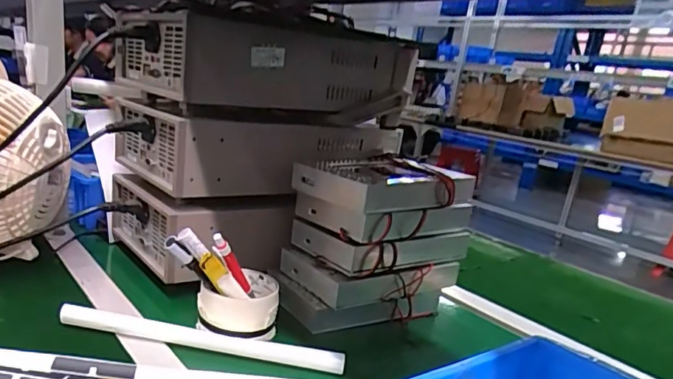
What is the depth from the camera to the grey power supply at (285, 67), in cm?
71.6
